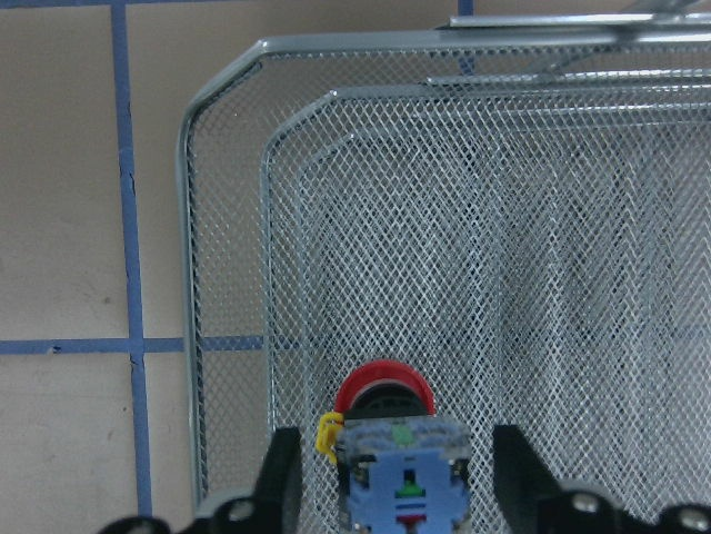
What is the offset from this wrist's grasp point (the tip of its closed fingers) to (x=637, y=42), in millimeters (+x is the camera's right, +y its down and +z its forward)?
(76, -128, 2)

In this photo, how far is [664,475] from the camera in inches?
13.82

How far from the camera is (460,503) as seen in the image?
0.480ft

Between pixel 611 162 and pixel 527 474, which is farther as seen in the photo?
pixel 611 162

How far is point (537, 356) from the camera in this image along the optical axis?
34.6 centimetres

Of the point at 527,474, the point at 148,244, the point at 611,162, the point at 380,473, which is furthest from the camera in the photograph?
the point at 148,244

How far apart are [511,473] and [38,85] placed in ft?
1.260

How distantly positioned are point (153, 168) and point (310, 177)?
4.29 inches

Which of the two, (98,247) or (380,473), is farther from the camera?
(98,247)

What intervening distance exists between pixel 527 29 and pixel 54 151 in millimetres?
328

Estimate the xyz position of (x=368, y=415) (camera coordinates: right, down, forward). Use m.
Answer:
(0.004, 0.050, 0.175)

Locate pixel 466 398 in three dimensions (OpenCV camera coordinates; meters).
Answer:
(0.073, 0.088, 0.347)

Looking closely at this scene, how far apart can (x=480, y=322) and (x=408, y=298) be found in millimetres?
50

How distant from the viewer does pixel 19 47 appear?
352mm

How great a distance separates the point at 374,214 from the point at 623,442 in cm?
22.8

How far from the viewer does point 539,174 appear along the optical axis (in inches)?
13.37

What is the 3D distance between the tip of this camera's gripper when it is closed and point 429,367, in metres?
0.189

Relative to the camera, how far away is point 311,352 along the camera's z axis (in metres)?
0.357

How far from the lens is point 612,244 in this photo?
34.2 cm

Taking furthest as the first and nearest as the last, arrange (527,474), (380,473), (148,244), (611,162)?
(148,244) → (611,162) → (380,473) → (527,474)

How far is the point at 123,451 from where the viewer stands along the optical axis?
37.0 cm

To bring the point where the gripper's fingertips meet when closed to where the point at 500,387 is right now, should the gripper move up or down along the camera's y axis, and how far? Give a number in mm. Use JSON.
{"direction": "down", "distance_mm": 23}

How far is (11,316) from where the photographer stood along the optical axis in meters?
0.364

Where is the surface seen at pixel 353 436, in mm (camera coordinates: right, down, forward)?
(-1, 50, 153)

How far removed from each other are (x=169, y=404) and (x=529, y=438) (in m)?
0.251

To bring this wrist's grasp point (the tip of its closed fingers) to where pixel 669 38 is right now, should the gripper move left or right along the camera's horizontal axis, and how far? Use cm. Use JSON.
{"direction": "right", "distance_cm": 8.6}

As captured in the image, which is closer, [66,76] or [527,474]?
[527,474]
